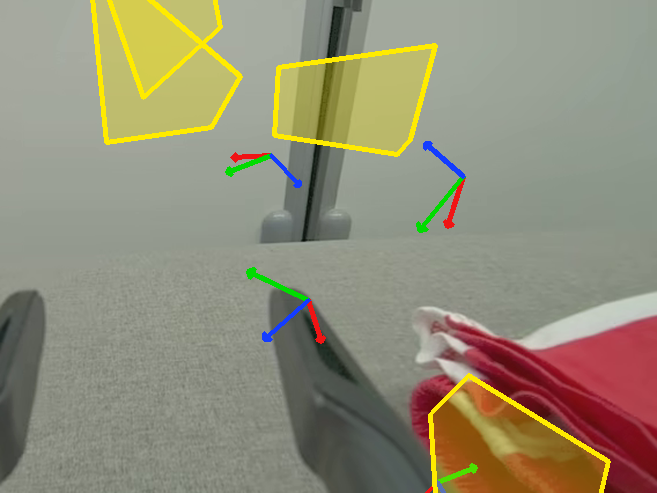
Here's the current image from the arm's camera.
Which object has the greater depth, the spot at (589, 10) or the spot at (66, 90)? The spot at (589, 10).
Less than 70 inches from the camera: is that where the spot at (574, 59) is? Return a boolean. True
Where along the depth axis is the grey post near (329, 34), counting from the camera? 26 inches.
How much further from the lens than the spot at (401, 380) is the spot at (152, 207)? 16 inches.
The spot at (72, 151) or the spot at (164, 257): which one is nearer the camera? The spot at (164, 257).
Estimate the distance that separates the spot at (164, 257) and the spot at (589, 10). 23 inches.
